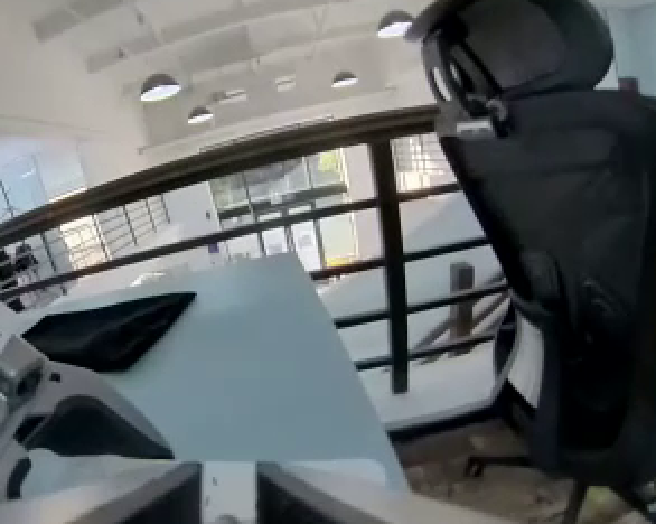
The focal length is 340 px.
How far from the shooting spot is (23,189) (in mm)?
3828

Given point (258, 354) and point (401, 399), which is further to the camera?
point (401, 399)

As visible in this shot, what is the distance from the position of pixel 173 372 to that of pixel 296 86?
631.7cm

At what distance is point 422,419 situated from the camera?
106.9 centimetres

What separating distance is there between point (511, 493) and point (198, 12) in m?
5.596

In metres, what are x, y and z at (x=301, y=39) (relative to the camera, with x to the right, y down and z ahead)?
(-0.267, -3.670, 5.134)

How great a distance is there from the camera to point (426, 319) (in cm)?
269.1

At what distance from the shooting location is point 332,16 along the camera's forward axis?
193.67 inches

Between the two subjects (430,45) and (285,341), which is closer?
(285,341)

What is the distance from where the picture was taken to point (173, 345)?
1.296ft

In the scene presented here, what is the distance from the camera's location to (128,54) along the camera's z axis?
406.3cm

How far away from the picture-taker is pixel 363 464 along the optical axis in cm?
18.3

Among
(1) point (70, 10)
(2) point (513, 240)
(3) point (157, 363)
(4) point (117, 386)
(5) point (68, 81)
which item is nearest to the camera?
(4) point (117, 386)

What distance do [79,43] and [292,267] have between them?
17.232ft

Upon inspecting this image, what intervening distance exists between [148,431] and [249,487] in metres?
0.086

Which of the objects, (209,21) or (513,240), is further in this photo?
(209,21)

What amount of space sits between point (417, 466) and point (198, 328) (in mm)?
909

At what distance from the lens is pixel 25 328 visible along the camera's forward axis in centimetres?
48.4

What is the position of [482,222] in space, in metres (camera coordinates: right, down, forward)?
(0.334, -0.086, 0.739)

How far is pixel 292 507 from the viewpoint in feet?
0.252

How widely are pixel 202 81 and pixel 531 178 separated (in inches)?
238.67

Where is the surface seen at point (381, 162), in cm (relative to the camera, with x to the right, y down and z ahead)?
(15.3, -27.3, 94.8)

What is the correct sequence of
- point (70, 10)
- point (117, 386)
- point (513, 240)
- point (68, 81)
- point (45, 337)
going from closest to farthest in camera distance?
point (117, 386) → point (45, 337) → point (513, 240) → point (70, 10) → point (68, 81)
